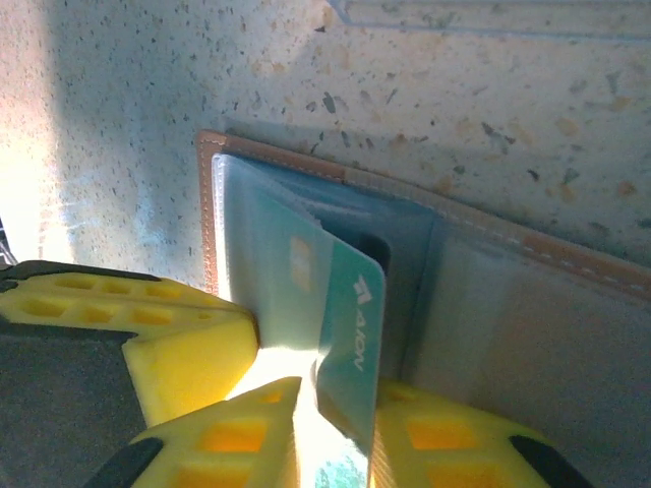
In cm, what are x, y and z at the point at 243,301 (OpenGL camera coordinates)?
(-2.6, -1.7, -12.6)

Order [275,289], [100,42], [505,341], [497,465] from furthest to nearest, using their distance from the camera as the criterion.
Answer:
[100,42] → [275,289] → [505,341] → [497,465]

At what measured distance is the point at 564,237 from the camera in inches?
2.66

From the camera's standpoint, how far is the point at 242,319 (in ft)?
0.373

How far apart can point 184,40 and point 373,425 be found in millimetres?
124

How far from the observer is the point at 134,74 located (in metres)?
0.154

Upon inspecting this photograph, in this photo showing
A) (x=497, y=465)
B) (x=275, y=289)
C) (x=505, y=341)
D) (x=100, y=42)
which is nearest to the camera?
(x=497, y=465)

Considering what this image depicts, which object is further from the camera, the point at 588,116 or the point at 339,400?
the point at 339,400

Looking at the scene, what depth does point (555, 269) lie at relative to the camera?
2.74 inches

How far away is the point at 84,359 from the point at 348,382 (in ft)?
0.182

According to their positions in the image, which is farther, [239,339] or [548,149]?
[239,339]

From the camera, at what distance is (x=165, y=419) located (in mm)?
91

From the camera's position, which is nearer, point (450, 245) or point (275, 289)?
point (450, 245)

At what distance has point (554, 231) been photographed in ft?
0.224

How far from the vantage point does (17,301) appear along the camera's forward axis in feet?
0.308

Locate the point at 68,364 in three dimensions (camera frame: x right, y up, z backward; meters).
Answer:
(-0.054, -0.024, -0.082)

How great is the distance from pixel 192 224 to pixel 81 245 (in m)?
0.167

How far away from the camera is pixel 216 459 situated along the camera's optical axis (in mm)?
58

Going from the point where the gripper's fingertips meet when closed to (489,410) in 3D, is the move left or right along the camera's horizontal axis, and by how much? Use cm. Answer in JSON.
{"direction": "right", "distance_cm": 3.4}

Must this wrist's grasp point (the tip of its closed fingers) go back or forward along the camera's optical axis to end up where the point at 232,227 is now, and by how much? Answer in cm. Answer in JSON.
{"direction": "forward", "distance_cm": 3.0}

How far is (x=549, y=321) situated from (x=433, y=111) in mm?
45

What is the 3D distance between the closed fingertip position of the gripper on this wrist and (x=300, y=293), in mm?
25

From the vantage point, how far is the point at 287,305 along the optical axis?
0.104 metres

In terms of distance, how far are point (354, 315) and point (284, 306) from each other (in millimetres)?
34

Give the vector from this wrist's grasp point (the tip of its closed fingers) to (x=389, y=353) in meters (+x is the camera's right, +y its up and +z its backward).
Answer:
(0.013, 0.009, -0.002)

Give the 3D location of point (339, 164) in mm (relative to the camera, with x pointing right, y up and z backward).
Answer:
(3, 20, -97)

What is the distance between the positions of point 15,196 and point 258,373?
393 millimetres
